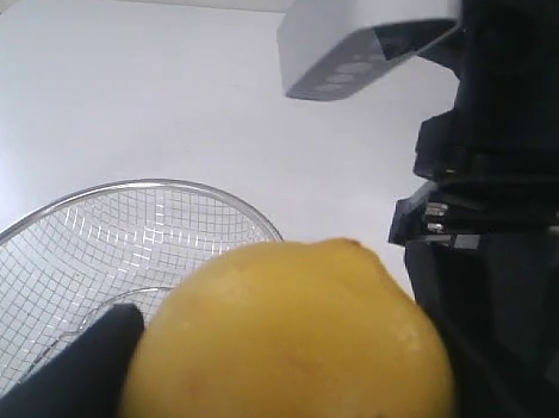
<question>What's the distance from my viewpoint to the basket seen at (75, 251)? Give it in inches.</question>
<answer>Approx. 14.3 inches.</answer>
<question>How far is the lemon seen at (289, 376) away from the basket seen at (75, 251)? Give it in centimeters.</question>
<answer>Approx. 30.8 centimeters.</answer>
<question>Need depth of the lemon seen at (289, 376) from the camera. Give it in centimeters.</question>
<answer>Approx. 8.3 centimeters.</answer>
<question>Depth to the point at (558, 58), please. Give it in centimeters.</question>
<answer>Approx. 14.2 centimeters.</answer>
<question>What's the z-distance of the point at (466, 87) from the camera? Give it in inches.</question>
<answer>Approx. 6.1 inches.</answer>
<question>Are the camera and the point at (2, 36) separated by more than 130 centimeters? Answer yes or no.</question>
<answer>No.</answer>
